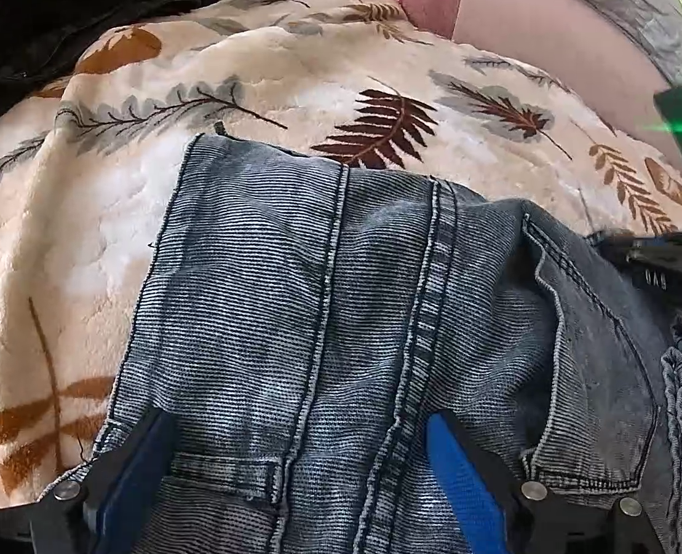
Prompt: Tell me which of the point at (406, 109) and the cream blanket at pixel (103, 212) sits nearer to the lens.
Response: the cream blanket at pixel (103, 212)

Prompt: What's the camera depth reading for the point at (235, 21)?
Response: 12.8 inches

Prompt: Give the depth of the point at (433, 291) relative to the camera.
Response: 4.7 inches

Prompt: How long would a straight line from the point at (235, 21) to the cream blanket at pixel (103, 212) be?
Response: 11.8 inches

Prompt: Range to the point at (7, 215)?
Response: 5.4 inches

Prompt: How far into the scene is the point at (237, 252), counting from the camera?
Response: 4.7 inches

